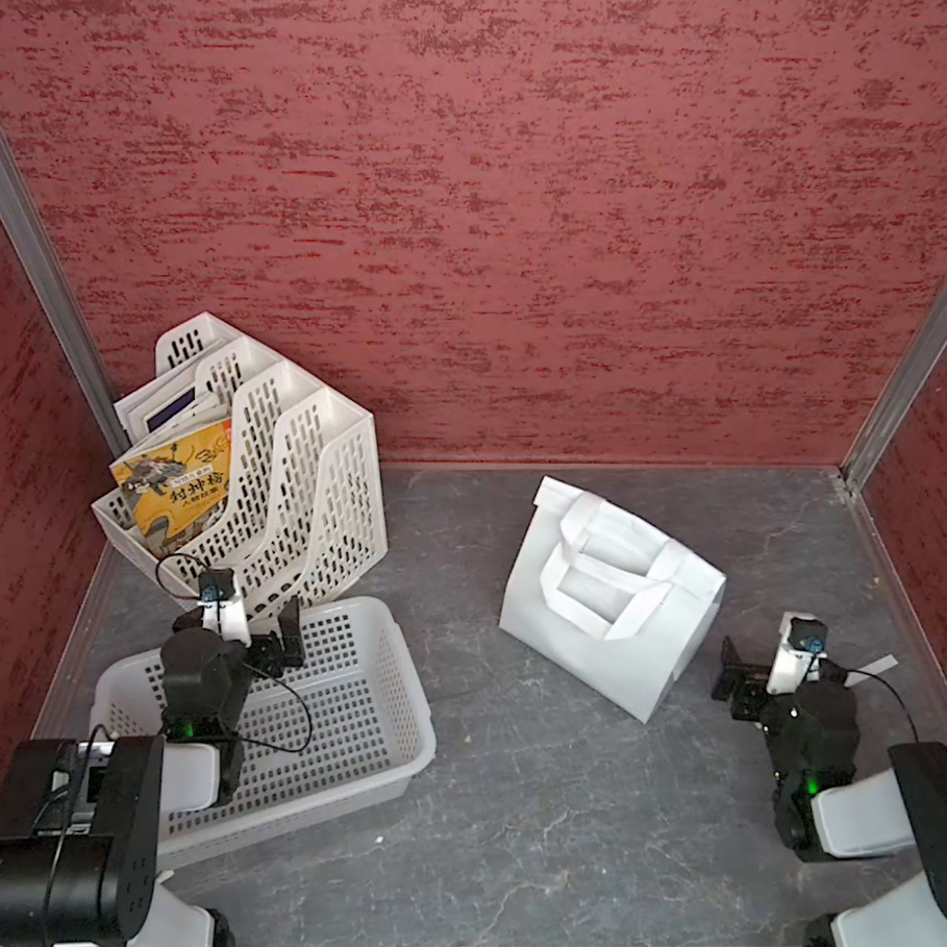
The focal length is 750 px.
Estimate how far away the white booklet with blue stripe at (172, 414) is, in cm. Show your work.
Actual size ≈ 13.8 cm
Opposite edges: (121, 432), (224, 395)
Size in the image = sqrt((224 - 121)^2 + (432 - 395)^2) = 109 px
Distance = focal length * actual size / size in the image = 750 * 13.8 / 109 = 95.0 cm
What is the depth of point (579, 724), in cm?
95.0
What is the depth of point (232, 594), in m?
0.81
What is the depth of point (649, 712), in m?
0.93
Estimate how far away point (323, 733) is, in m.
0.94
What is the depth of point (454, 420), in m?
1.21
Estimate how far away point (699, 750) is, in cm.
93.6
